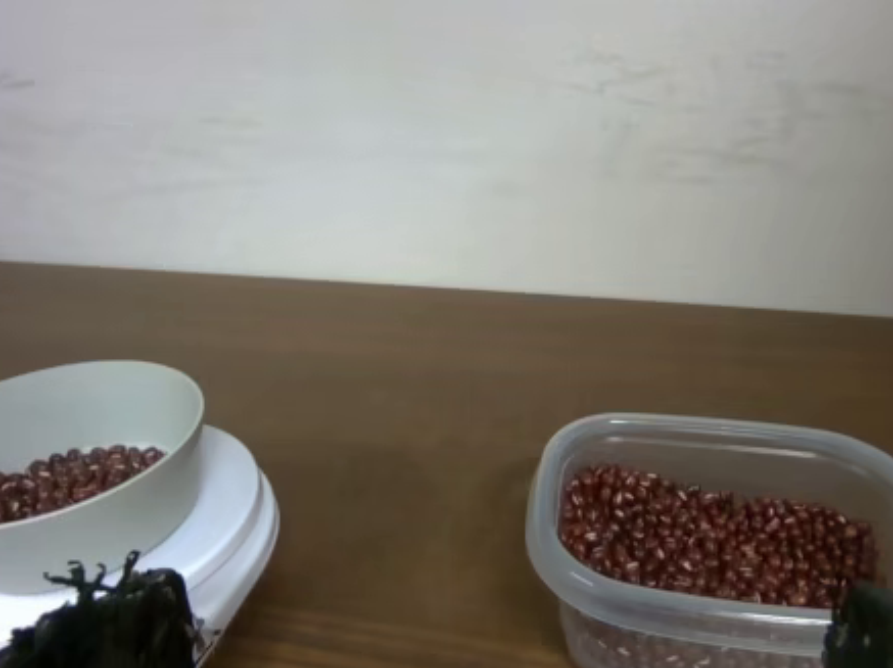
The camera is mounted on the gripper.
fingertip plane to the bowl at <113, 401> (cm)	21.8
L/R of the bowl at <113, 401> w.r.t. gripper	left
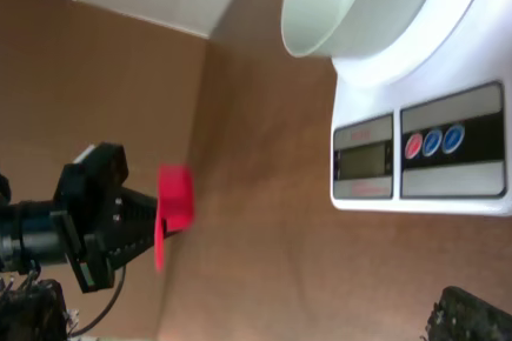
fingertip plane to the scale at <434, 120> (cm)	13.1
L/R of the scale at <434, 120> w.r.t. gripper	right
